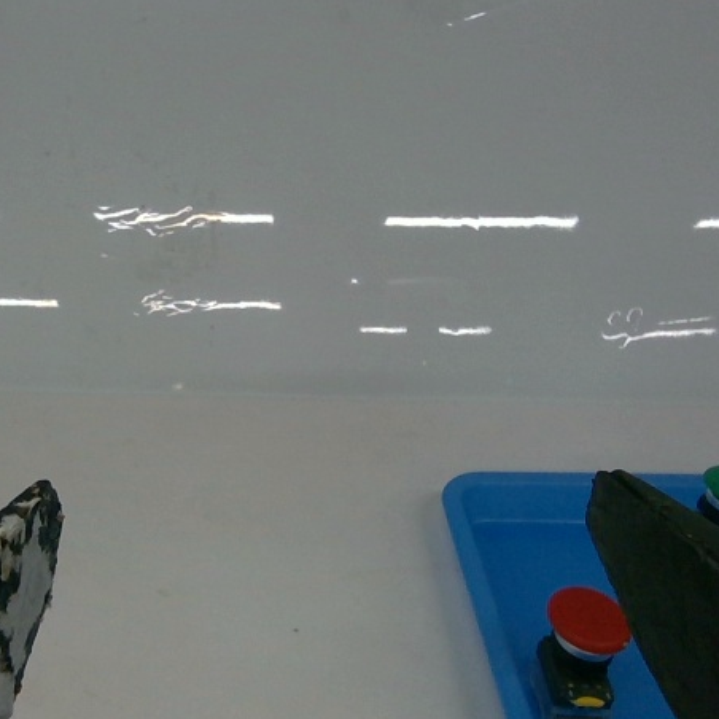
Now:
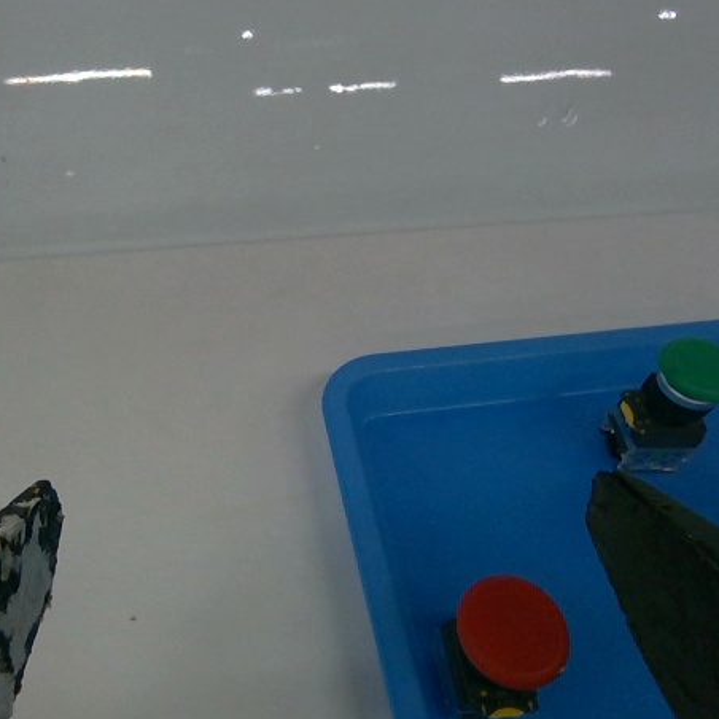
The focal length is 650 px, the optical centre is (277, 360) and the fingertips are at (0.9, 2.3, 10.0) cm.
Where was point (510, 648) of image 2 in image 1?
[586, 628]
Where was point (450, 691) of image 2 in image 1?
[545, 696]
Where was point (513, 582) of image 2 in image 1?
[585, 591]
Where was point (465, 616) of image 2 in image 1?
[553, 608]
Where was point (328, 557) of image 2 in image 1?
[446, 609]
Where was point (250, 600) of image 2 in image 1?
[386, 631]
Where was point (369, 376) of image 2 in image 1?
[479, 485]
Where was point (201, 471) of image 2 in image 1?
[347, 543]
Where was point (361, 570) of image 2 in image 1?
[475, 603]
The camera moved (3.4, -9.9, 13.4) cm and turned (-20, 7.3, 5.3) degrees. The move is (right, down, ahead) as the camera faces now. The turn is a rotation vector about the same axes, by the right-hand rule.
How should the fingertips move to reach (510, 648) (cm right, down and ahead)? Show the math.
In image 1: (586, 628)
Lens distortion: small
With the camera's turn undone = (586, 628) rotated by (20, -7.3, -5.3) degrees = (483, 359)
Disparity in y = 359 - 648 = -289 px
Pixels from centre = 359 - 360 = -1 px
Depth = (focal length · move down - pixels from centre · move ahead) / disparity = (650 · (-9.9) - (-1) · 13.4) / (-289) = (-6435 - (-13.4)) / (-289) = -6421.6 / (-289) = 22.2 cm
Right of the camera = (x - centre x) · depth / focal length = (510 - 277) · 22.2 / 650 = 8.0 cm
Down from the camera = (y - centre y) · depth / focal length = (648 - 360) · 22.2 / 650 = 9.8 cm
Offset = (right, down, depth) - fingertips = (8.0, 9.8, 22.2) - (0.9, 2.3, 10.0) = (7.1, 7.5, 12.2) cm
Between the fingers? no
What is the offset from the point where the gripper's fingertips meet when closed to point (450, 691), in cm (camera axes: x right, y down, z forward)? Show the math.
In image 1: (545, 696)
Lens distortion: small
With the camera's turn undone = (545, 696) rotated by (20, -7.3, -5.3) degrees = (447, 418)
Disparity in y = 418 - 691 = -273 px
Pixels from centre = 418 - 360 = 58 px
Depth = (focal length · move down - pixels from centre · move ahead) / disparity = (650 · (-9.9) - 58 · 13.4) / (-273) = (-6435 - 777.2) / (-273) = -7212.2 / (-273) = 26.4 cm
Right of the camera = (x - centre x) · depth / focal length = (450 - 277) · 26.4 / 650 = 7.0 cm
Down from the camera = (y - centre y) · depth / focal length = (691 - 360) · 26.4 / 650 = 13.4 cm
Offset = (right, down, depth) - fingertips = (7.0, 13.4, 26.4) - (0.9, 2.3, 10.0) = (6.1, 11.1, 16.4) cm
Between the fingers? no
